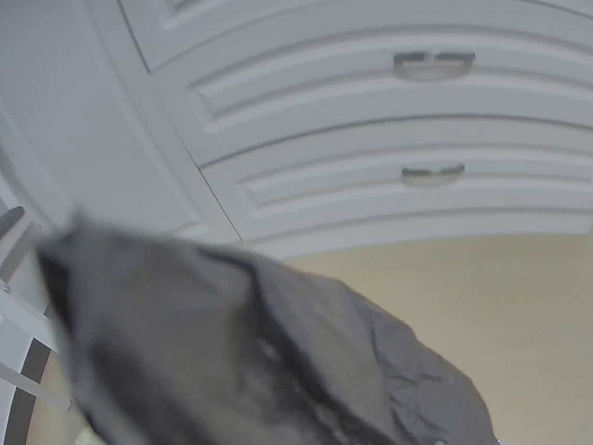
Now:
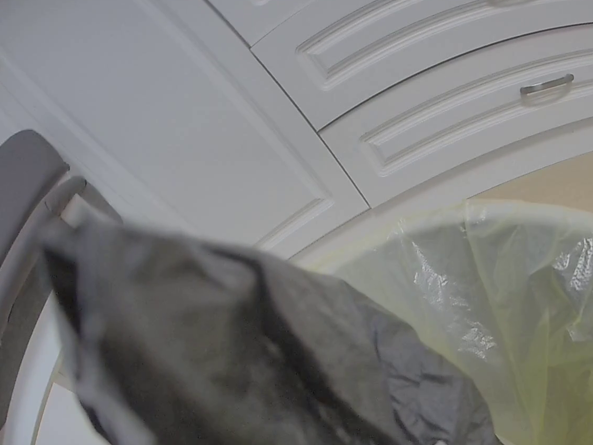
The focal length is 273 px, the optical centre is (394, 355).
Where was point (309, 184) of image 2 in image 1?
[187, 209]
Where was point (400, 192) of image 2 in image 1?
[269, 233]
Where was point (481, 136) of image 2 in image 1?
[353, 203]
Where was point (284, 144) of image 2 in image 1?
[168, 170]
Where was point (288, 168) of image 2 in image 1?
[169, 191]
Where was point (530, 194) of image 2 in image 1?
[385, 267]
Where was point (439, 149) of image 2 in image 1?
[310, 206]
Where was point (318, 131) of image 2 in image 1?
[198, 166]
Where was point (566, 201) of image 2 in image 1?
[408, 288]
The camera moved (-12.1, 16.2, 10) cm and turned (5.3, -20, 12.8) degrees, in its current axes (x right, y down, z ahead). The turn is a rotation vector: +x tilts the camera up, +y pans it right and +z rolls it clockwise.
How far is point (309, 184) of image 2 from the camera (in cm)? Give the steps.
Match in image 1: (187, 209)
Lens distortion: too large to triangulate
Estimated depth ≈ 45.5 cm
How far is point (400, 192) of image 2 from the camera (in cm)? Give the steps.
Match in image 1: (269, 233)
Lens distortion: too large to triangulate
Estimated depth ≈ 49.1 cm
